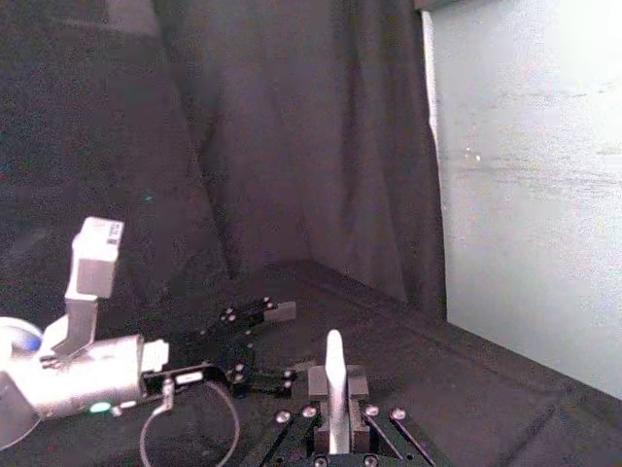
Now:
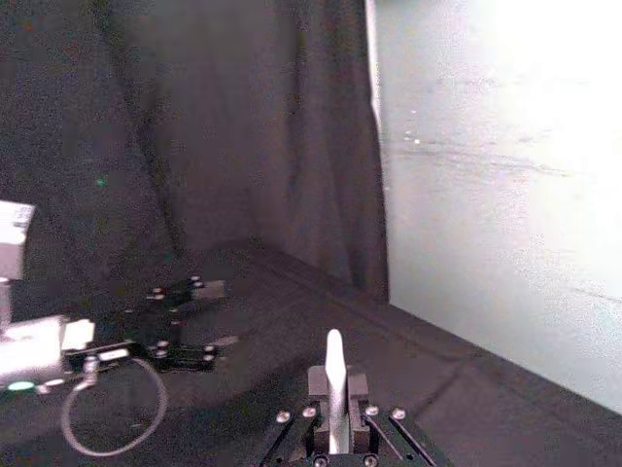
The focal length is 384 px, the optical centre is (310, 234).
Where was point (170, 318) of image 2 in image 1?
[245, 341]
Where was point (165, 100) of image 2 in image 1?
[224, 121]
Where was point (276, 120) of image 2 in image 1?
[331, 138]
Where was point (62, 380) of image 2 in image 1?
[135, 403]
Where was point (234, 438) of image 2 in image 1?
out of view
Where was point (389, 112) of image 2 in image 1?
[447, 129]
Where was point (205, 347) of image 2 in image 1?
[284, 373]
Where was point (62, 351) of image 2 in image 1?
[140, 373]
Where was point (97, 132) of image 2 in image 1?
[160, 153]
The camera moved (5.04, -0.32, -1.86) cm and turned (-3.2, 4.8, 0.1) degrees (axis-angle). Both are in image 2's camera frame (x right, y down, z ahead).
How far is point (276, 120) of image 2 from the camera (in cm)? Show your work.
In image 1: (331, 138)
Lens distortion: small
With the camera's turn undone = (331, 138) rotated by (3.2, -4.8, -0.1) degrees = (299, 115)
Shift in x = 299 - 276 = 23 px
Pixels from centre = 299 - 310 = -11 px
Depth = (focal length · move right - pixels from centre · move ahead) / shift = (384 · 5.04 - (-11) · (-1.86)) / 23 = (1935.36 - 20.46) / 23 = 1914.9 / 23 = 83.3 cm
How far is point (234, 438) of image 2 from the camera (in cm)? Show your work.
In image 1: out of view, so can't triangulate
Estimated depth ≈ 38.3 cm
